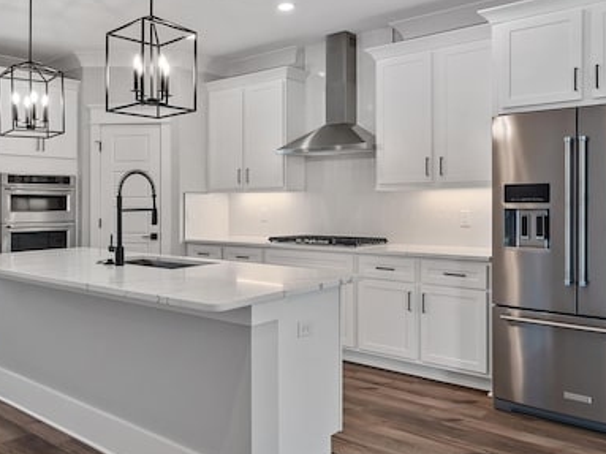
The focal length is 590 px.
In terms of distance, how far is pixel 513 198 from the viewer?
3.71 m

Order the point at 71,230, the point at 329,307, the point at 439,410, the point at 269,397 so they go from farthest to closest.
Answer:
the point at 71,230, the point at 439,410, the point at 329,307, the point at 269,397

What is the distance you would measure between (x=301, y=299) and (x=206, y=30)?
3.19 m

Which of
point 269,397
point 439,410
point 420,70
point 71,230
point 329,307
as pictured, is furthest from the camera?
point 71,230

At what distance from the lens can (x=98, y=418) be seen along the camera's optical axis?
2989mm

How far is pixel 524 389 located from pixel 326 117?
9.11 ft

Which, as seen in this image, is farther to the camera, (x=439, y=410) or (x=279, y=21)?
(x=279, y=21)

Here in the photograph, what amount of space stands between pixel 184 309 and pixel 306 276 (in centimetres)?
67

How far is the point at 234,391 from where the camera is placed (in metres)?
2.44

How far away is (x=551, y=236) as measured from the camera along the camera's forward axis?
141 inches

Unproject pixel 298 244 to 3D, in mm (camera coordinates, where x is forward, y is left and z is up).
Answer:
(5007, 50, -145)

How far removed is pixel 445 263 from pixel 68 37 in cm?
366

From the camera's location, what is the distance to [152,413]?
109 inches

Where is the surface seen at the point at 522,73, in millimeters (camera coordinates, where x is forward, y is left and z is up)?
(3759, -1315, 931)

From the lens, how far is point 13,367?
141 inches

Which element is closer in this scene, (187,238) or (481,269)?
(481,269)

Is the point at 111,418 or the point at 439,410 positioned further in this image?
the point at 439,410

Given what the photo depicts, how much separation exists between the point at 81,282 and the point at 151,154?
3.26m

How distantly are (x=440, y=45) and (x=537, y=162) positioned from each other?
1.33m

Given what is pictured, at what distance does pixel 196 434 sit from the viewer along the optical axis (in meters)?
2.58

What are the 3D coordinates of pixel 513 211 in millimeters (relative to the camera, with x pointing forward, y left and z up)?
(3715, -1239, 96)

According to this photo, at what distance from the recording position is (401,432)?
338cm

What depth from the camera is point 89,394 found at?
309 centimetres
